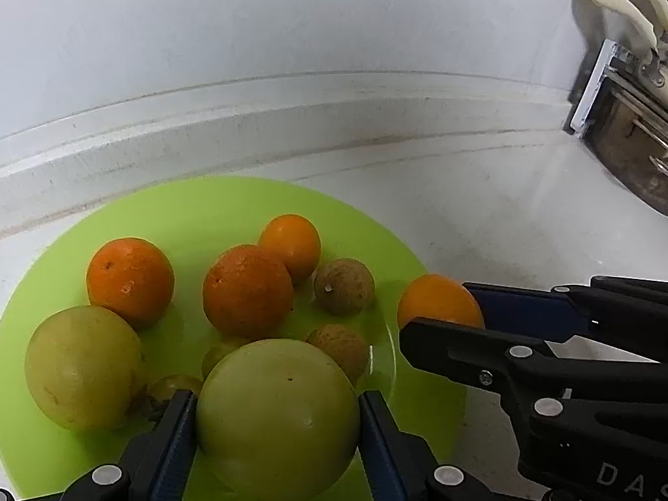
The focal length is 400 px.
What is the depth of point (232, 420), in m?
0.095
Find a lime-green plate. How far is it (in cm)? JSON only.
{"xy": [210, 206], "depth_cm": 22.8}
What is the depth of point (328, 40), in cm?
24.8
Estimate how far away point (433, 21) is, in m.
0.261
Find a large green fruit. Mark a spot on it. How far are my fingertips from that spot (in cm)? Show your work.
Where the fingertips would meet: pixel (275, 401), depth ≈ 13.1 cm
Large green fruit: pixel (277, 419), depth ≈ 9.3 cm
Ahead = object depth - fingertip depth = 9.3 - 13.1 = -3.8 cm
Right of the fingertips ≈ 0.1 cm
Down from the fingertips ≈ -0.6 cm
Straight-line distance = √(ahead² + right² + down²) = √((-3.8)² + 0.1² + (-0.6)²) = 3.8 cm
